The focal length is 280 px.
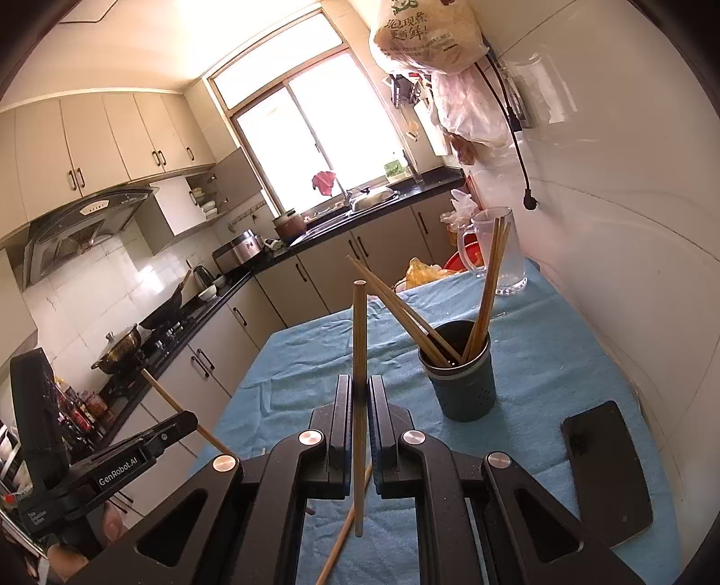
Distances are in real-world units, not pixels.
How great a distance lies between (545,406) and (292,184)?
2.221 metres

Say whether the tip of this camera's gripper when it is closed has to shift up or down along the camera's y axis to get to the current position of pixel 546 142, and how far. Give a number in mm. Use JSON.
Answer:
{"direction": "up", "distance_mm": 371}

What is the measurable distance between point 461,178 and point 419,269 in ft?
2.386

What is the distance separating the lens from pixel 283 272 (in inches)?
67.35

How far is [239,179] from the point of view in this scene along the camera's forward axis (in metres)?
1.931

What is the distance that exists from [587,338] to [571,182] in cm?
29.4

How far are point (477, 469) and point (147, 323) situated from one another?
5.366 ft

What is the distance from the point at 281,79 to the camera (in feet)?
5.074

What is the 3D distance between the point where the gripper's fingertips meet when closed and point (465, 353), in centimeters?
20.8

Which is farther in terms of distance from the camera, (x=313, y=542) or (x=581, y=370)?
(x=581, y=370)

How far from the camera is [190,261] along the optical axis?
1.882 metres

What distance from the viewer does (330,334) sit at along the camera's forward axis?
63.6 centimetres

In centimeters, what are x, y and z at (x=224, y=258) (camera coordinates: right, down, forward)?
(-87.4, -35.9, 168.9)

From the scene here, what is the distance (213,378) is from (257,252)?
2.979 ft

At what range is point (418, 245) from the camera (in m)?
1.492

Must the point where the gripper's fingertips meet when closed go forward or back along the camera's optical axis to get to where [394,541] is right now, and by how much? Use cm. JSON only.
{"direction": "forward", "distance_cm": 7.5}

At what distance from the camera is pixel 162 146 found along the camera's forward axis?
4.273ft

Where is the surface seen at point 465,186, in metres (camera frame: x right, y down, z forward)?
(0.582, -0.652, 1.260)

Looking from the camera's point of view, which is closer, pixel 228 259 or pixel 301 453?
pixel 301 453

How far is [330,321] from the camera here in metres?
0.689

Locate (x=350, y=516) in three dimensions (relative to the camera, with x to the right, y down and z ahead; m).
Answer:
(-0.005, 0.229, 0.246)

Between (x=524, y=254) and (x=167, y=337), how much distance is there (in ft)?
5.244

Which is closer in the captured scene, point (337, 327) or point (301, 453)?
point (301, 453)

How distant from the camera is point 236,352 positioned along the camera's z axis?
4.643 ft

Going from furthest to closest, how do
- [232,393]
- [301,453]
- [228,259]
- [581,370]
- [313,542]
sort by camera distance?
[228,259] > [232,393] > [581,370] > [313,542] > [301,453]

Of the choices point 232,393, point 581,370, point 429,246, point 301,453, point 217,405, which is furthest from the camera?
point 429,246

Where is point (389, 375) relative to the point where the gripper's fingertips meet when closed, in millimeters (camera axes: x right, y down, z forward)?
(54, 66, 303)
